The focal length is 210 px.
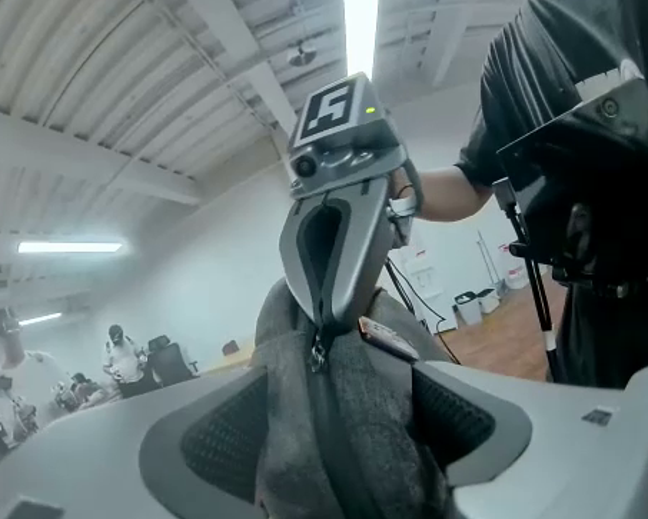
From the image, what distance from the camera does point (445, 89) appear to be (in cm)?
214.7

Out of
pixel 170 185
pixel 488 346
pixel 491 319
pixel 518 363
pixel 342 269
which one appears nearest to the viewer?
pixel 342 269

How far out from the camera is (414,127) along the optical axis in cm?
228.2

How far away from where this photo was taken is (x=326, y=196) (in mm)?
159

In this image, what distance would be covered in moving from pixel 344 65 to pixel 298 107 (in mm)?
727

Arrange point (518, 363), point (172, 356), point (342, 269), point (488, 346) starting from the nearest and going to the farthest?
1. point (342, 269)
2. point (518, 363)
3. point (488, 346)
4. point (172, 356)

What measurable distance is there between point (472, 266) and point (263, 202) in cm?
269.7

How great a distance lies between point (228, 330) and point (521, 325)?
3.438 m

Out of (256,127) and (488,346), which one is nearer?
(488,346)

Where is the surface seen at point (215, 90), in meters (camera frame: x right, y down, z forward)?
(-0.830, -1.245, 1.281)

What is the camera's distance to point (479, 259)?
2.233m

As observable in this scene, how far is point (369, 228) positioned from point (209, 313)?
10.837ft

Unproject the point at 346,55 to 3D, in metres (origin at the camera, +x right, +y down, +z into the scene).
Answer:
(0.131, -1.395, 1.131)

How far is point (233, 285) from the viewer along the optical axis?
9.146 ft

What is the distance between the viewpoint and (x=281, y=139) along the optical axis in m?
2.400

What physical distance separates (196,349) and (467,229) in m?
4.093

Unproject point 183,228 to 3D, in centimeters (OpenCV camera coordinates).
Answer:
(-201.3, -44.0, 282.7)

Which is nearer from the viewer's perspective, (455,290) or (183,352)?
(455,290)

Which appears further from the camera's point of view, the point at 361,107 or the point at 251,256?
the point at 251,256

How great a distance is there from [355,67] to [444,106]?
1.730 m

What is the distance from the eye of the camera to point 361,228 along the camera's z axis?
12.4 centimetres

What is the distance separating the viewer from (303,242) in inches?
5.90

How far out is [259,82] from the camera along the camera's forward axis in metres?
1.322
